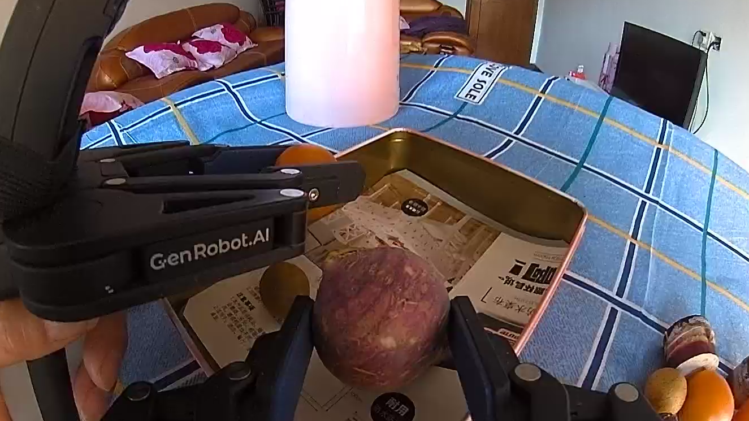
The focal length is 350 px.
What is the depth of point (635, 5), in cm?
149.2
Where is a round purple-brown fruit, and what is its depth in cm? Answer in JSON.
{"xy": [380, 313], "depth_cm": 9.7}
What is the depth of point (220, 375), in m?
0.070
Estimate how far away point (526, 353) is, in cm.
15.8
